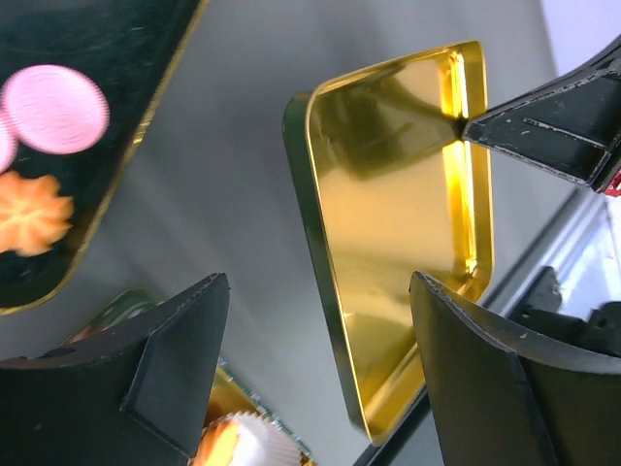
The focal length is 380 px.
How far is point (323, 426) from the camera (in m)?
0.323
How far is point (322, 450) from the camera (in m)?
0.324
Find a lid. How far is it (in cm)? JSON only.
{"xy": [393, 191], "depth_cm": 21.5}
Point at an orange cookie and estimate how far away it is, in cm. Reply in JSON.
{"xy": [35, 214], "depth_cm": 19.0}
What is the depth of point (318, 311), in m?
0.312
